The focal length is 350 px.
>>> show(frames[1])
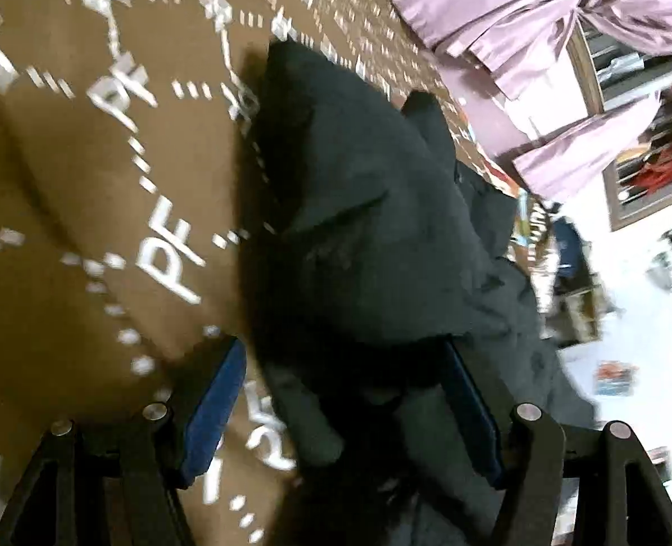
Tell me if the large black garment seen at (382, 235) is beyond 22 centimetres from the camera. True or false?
false

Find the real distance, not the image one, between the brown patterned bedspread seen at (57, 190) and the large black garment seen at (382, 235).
The distance is about 11.7 centimetres.

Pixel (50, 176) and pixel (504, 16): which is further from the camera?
Pixel (504, 16).

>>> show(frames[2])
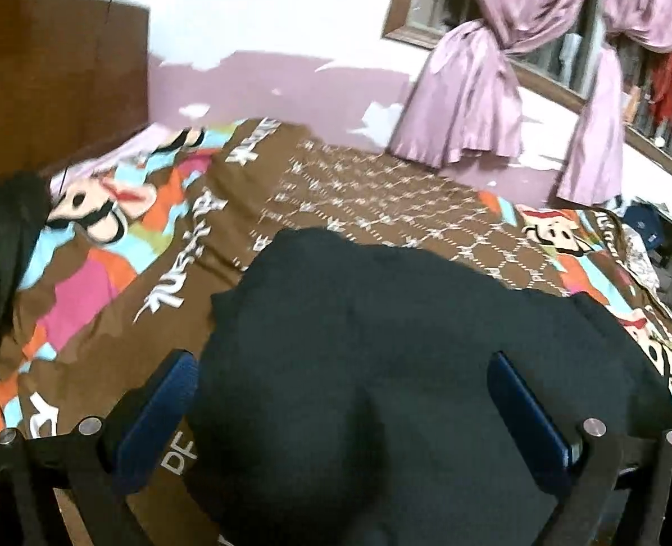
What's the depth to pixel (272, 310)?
The camera is 21.1 centimetres from pixel (272, 310).

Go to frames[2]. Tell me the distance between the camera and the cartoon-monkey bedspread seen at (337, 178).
Around 85.7 centimetres.

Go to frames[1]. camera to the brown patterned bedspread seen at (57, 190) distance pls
It's 8.1 centimetres away.

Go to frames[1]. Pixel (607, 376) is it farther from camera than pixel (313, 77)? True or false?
true

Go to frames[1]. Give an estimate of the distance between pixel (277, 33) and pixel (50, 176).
My estimate is 19.3 centimetres.

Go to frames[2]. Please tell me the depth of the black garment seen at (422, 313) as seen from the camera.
That's 24.3 centimetres.

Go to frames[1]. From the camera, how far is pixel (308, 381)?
Somewhere near 12.9 centimetres.

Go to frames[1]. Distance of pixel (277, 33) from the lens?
Estimated at 20.1 centimetres.

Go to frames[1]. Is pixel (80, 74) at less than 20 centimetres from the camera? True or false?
true

